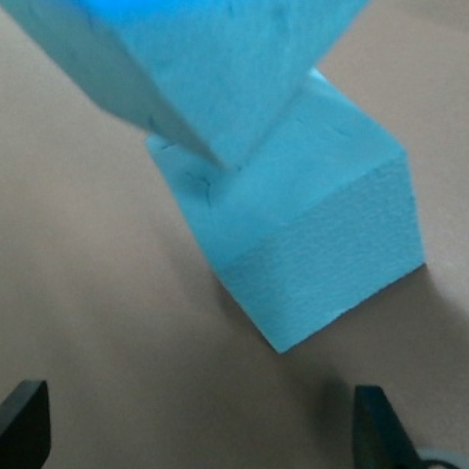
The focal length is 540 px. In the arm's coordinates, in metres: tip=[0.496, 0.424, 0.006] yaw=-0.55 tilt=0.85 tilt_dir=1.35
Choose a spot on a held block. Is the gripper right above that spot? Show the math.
Held block: at (169, 7)
Going straight down, the gripper lands at: (228, 415)
Gap right in the image ~ 0.036 m (measured parallel to the ground, though from here the point appears left of the landing spot)
Gap up in the image ~ 0.036 m
Image right, in the arm's axes = (cos(yaw), sin(yaw)) = (cos(-0.55), sin(-0.55)) = (0.853, -0.523)
Image up, in the arm's axes = (-sin(yaw), cos(yaw)) = (0.523, 0.853)
Move = gap right * image right + gap up * image up = 0.036 * (0.853, -0.523) + 0.036 * (0.523, 0.853) = (0.050, 0.012) m
Goal = tip + move = (0.496, 0.424) + (0.050, 0.012) = (0.546, 0.436) m
Length of the move = sqrt(0.050**2 + 0.012**2) = 0.051 m
Lined up (within 0.02 m)? 0.051 >= 0.02, so no
